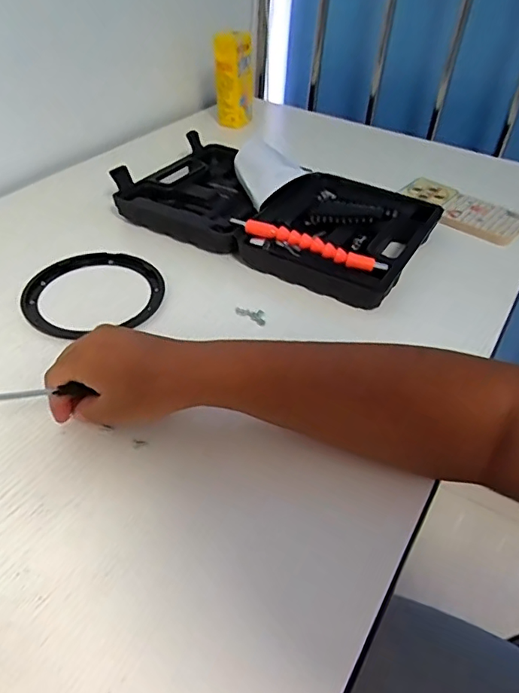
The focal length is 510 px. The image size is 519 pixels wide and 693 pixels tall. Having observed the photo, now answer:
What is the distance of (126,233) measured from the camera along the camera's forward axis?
62.5 cm

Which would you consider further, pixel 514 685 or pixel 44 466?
pixel 514 685

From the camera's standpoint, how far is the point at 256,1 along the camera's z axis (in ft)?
3.29

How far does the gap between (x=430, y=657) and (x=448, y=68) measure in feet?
3.42

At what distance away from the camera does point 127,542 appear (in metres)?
0.33

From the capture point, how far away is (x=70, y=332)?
18.58 inches

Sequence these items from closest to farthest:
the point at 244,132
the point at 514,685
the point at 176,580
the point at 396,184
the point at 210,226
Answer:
the point at 176,580 < the point at 514,685 < the point at 210,226 < the point at 244,132 < the point at 396,184

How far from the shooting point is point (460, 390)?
333 millimetres

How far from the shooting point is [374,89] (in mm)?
1030

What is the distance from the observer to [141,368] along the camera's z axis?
13.29 inches

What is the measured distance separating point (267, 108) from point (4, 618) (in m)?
1.04

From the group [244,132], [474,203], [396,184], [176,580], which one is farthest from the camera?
[396,184]

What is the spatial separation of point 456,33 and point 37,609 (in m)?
1.02

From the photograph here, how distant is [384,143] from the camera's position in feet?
3.09

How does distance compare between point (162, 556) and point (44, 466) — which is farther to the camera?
point (44, 466)

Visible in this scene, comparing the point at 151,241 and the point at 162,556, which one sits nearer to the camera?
the point at 162,556

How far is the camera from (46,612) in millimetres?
294

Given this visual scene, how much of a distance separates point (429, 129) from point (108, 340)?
3.848 feet

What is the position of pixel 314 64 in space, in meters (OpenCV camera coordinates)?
(0.115, -0.584, 1.068)

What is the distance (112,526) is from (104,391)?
88mm

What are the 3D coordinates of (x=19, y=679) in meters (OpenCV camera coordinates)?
(-0.125, 0.173, 0.268)

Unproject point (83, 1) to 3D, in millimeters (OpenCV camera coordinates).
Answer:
(-435, -848, 1269)

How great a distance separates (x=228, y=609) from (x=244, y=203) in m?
0.48
